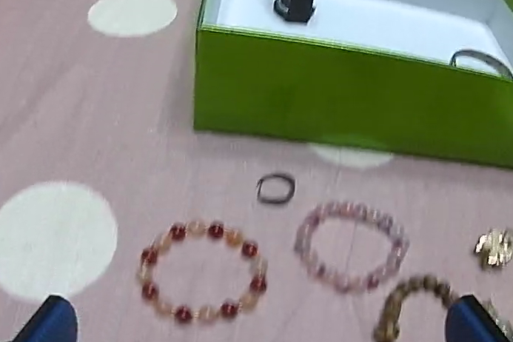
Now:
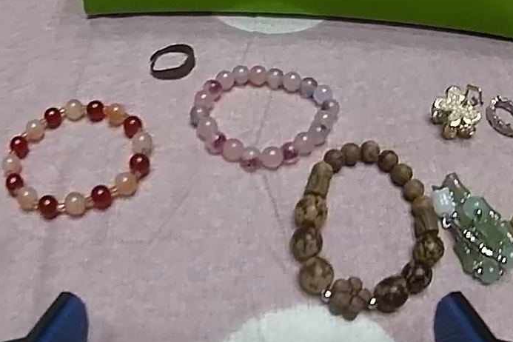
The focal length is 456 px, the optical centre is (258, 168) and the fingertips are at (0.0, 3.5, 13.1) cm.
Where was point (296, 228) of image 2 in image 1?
out of view
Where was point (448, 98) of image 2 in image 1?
[489, 238]
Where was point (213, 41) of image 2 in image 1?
[307, 171]
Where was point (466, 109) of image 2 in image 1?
[502, 247]
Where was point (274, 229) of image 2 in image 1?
out of view
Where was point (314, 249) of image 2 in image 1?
out of view
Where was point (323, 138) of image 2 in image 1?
[396, 269]
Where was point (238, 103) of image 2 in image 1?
[330, 233]
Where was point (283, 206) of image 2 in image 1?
[366, 325]
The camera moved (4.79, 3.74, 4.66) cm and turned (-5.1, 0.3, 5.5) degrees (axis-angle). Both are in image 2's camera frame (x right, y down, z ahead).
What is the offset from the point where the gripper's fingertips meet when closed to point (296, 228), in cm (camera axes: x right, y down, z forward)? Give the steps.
Same point in image 1: out of view, so can't triangulate
Depth by eye ≈ 16.1 cm
Right of the camera = (x - centre x) * depth / focal length = (296 - 258) * 16.1 / 456 = 1.3 cm
Down from the camera = (y - centre y) * depth / focal length = (228 - 168) * 16.1 / 456 = 2.1 cm
From the fingertips = (right, down, depth) - fingertips = (1.3, 2.1, 16.1) - (0.0, 3.5, 13.1) = (1.3, -1.4, 3.0) cm
Between the fingers? no
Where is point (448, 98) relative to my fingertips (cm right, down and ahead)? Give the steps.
Same point in image 1: (489, 238)
Lens distortion: too large to triangulate
Depth by eye ≈ 19.0 cm
Right of the camera ≈ 8.5 cm
Down from the camera ≈ -3.1 cm
From the fingertips = (right, down, depth) - fingertips = (8.5, -3.1, 19.0) - (0.0, 3.5, 13.1) = (8.5, -6.6, 5.9) cm
Between the fingers? no
